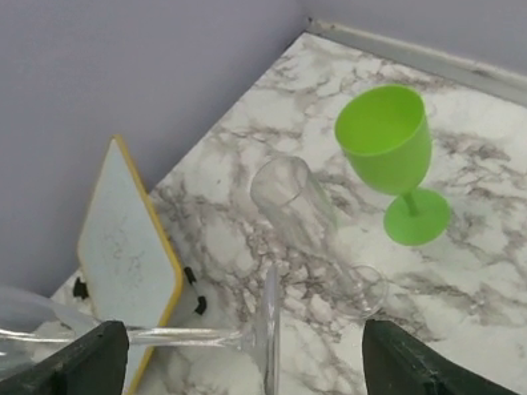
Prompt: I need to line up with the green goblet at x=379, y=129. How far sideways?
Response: right: 118 mm

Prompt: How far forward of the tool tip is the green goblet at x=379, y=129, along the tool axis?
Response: ~334 mm

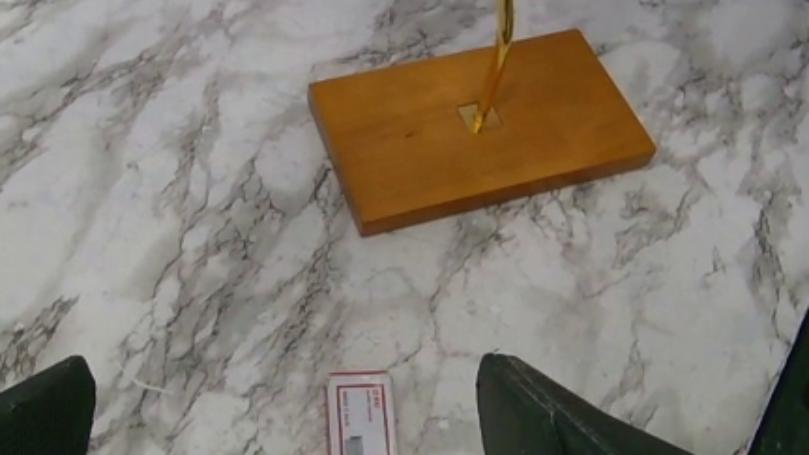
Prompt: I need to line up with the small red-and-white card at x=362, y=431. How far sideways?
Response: right: 30 mm

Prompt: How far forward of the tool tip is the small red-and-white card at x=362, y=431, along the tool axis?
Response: ~111 mm

